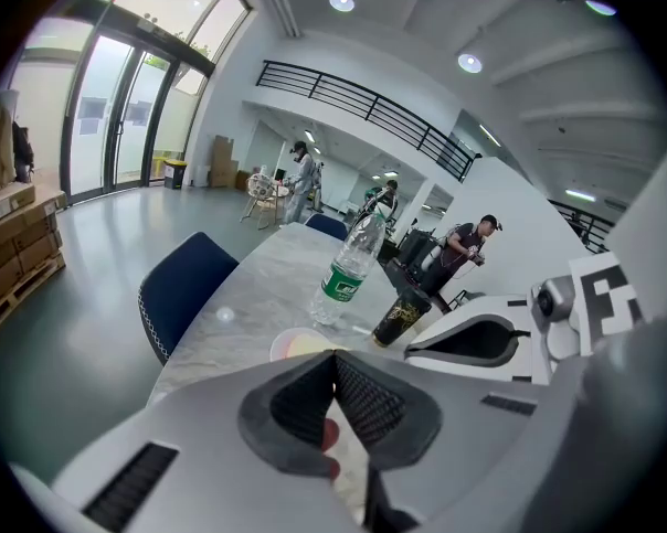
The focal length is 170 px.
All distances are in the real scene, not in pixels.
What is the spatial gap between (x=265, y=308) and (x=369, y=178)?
5696 millimetres

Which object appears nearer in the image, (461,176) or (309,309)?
(309,309)

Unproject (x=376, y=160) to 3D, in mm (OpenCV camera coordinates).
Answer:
(1206, -3002, 4184)

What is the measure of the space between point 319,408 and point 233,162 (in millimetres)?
5308

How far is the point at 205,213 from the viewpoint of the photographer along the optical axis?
2214 mm

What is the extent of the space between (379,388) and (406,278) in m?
3.691

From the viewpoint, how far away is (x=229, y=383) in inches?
2.33

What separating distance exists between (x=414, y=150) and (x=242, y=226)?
13.738 ft

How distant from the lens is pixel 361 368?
0.080 m

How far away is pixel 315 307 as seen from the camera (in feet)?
1.363

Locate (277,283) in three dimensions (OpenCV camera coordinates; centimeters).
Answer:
(-16.7, 5.0, 48.2)

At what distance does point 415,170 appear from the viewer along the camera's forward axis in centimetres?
361.0

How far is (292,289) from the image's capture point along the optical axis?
1.597 feet

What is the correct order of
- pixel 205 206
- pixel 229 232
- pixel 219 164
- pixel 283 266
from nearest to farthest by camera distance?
1. pixel 283 266
2. pixel 229 232
3. pixel 205 206
4. pixel 219 164

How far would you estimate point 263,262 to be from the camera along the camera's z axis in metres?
0.538

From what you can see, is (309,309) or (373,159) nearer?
(309,309)

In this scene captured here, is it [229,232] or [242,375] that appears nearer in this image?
[242,375]

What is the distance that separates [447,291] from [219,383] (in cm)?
389.0

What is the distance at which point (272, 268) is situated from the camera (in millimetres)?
527

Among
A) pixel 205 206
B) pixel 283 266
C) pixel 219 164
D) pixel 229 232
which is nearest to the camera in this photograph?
pixel 283 266

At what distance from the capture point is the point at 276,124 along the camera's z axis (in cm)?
396.8

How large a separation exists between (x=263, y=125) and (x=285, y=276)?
5934 mm

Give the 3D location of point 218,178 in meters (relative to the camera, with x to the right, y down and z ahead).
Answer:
(-2.896, -2.236, 3.407)
